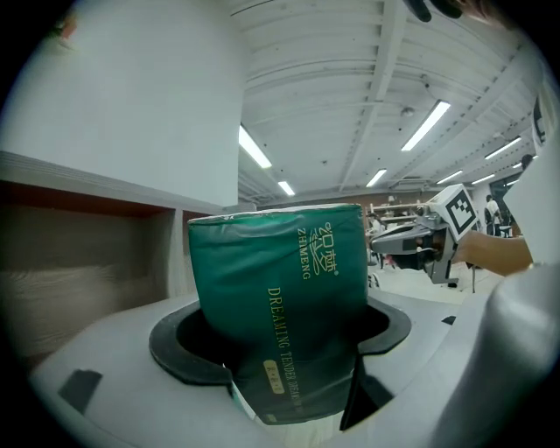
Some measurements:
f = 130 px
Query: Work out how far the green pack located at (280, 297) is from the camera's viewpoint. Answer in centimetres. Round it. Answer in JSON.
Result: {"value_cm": 7}
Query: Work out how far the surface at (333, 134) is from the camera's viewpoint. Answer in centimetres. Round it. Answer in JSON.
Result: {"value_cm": 209}
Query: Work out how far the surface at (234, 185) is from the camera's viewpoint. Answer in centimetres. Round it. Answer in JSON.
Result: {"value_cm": 55}
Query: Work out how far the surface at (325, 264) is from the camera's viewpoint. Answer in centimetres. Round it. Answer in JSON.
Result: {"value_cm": 7}
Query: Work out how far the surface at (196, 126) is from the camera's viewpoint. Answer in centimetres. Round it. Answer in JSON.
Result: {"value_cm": 33}
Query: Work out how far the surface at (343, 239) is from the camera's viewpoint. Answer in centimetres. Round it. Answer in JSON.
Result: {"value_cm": 7}
